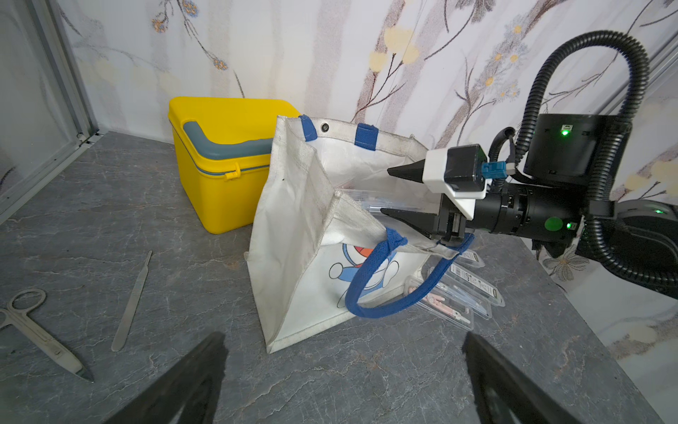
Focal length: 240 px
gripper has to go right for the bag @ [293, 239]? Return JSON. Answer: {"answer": false}
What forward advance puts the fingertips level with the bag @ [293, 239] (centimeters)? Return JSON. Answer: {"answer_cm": 16.5}
